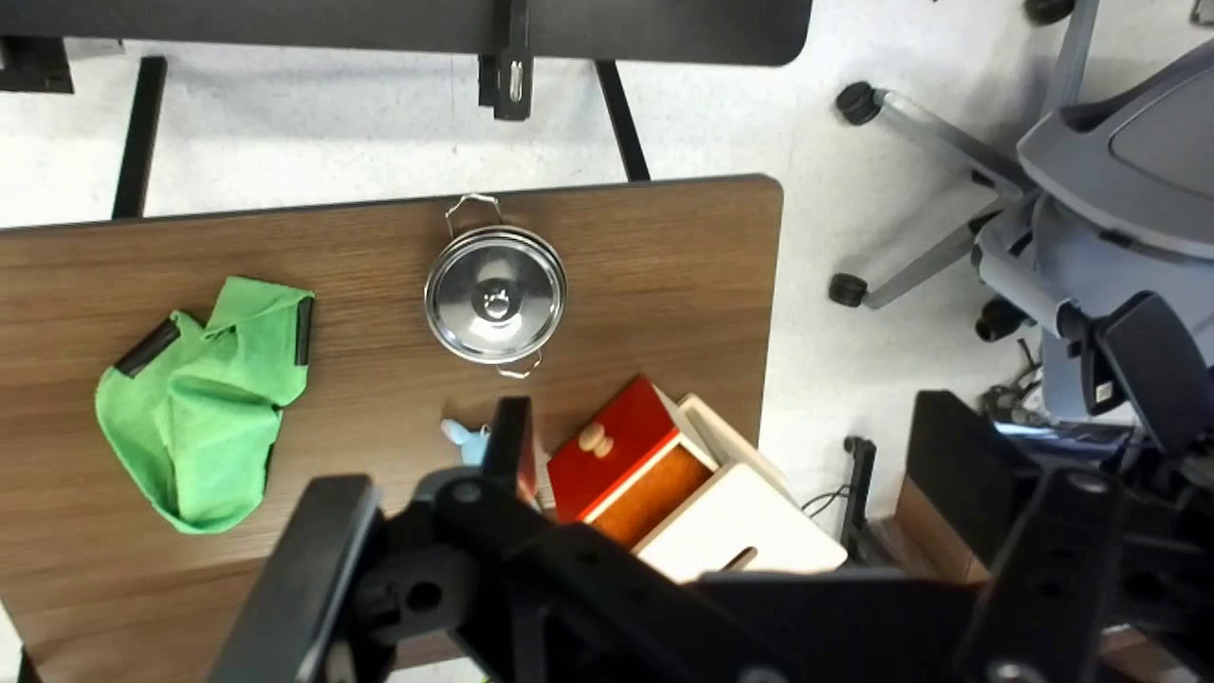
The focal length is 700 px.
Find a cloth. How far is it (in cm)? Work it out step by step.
Location: (224, 409)
Opposite edges: (154, 508), (243, 277)
Size in pixels = √((243 - 154)² + (508 - 277)²) = 248 px
Physical size ≈ 17.3 cm
Depth = focal length · physical size / size in pixels = 700 · 17.3 / 248 = 48.8 cm
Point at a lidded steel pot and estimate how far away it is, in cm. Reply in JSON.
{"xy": [496, 297], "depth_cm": 47.1}
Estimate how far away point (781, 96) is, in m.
1.19
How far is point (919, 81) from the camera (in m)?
1.23
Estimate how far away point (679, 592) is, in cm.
8.6
